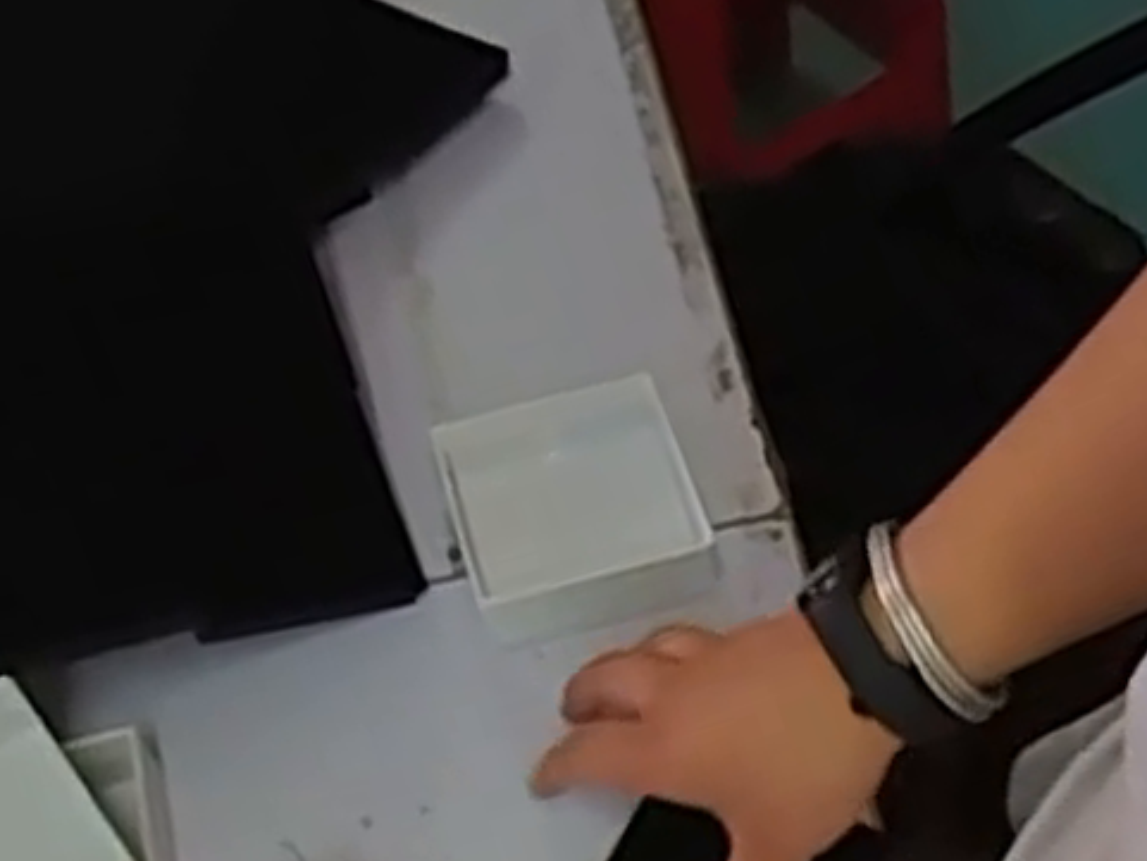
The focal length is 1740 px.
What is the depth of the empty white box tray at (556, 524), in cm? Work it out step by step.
Edges: (457, 548), (696, 487)
Physical size ≈ 9.2 cm
Size in pixels = √((696 − 457)² + (548 − 487)²) = 247 px
Distance = focal length × physical size / size in pixels = 1740 × 9.2 / 247 = 64.8 cm
